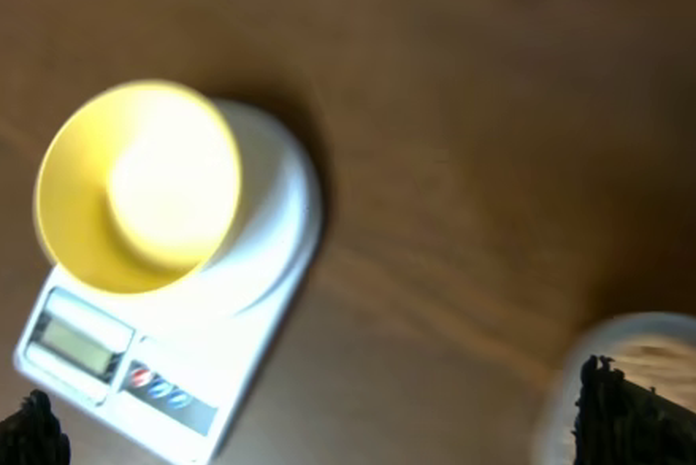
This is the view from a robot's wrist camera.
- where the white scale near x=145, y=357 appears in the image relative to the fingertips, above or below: above
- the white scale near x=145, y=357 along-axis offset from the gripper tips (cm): 19.6
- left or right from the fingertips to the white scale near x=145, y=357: left
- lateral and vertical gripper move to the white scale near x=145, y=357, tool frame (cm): left 10.3, down 12.9
